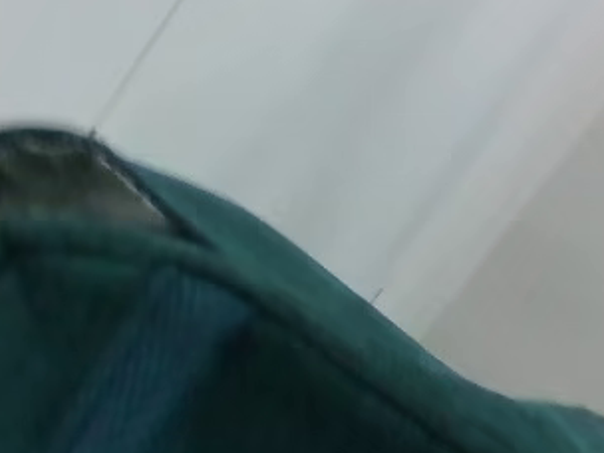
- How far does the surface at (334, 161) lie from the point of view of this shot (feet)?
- About 3.4ft.
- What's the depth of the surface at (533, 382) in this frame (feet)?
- It's roughly 5.6ft from the lens.
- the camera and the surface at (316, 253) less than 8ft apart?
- Yes.
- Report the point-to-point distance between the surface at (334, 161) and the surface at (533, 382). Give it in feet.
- I get 2.6ft.
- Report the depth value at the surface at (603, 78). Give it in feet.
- 5.2ft or so.
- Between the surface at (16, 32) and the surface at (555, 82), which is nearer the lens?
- The surface at (16, 32) is nearer.
